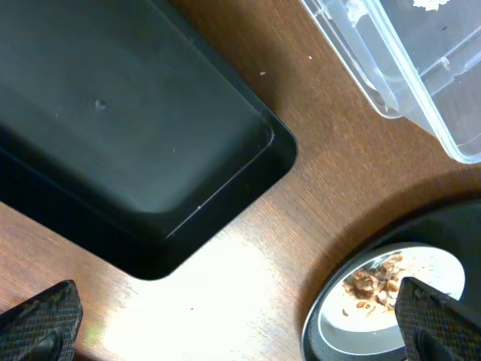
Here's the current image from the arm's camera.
sideways alignment to the black tray seen at (92, 116):
0.121 meters left
measured depth of the black tray seen at (92, 116):
0.263 meters
